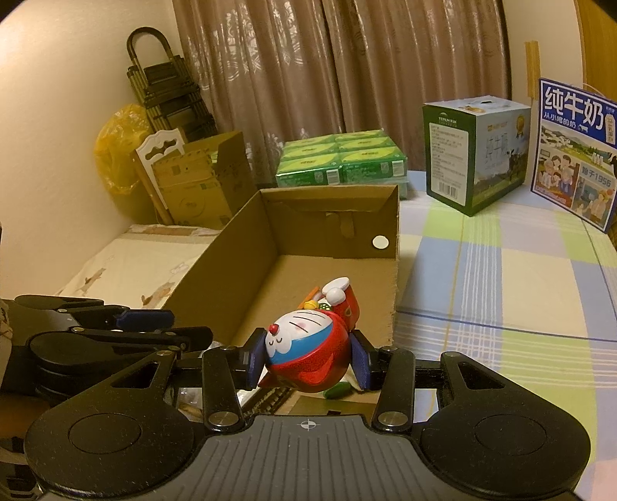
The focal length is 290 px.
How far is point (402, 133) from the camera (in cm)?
138.2
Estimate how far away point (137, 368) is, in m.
0.076
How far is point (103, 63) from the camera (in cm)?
100.4
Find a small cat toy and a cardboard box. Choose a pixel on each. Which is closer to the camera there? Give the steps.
Small cat toy: pixel (307, 343), depth ≈ 11.5 cm
Cardboard box: pixel (476, 140), depth ≈ 39.4 cm
Depths: 11.5 < 39.4
Closer: small cat toy
